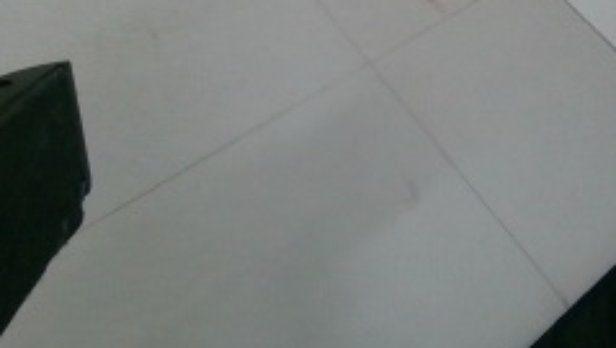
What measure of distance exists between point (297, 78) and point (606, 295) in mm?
128

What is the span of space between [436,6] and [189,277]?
140 millimetres

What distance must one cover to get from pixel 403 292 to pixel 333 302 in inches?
0.88

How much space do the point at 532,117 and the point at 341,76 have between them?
0.074 m

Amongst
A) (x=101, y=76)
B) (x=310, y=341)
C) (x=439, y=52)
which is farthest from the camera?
(x=439, y=52)

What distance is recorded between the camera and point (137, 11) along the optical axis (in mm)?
200

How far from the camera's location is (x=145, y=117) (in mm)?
186

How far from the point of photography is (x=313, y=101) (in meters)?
0.197

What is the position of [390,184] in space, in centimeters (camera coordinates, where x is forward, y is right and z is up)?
(19.0, 2.8, -0.3)

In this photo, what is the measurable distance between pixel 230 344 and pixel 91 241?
0.052m

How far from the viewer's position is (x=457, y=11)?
220 mm

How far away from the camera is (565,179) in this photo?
199mm

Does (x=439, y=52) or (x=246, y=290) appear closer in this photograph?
(x=246, y=290)

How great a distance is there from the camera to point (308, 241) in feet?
0.587

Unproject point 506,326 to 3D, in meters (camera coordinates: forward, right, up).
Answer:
(0.178, 0.062, -0.048)

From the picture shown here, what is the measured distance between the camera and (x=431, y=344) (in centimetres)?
17.2

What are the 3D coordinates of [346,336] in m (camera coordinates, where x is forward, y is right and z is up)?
(0.170, 0.012, -0.048)

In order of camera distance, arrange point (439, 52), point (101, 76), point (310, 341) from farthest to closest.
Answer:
1. point (439, 52)
2. point (101, 76)
3. point (310, 341)

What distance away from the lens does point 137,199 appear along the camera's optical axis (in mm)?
177

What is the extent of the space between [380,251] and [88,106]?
10.6 cm

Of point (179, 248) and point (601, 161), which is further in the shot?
point (601, 161)

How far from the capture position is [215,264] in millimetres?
173

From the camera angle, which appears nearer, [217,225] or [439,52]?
[217,225]
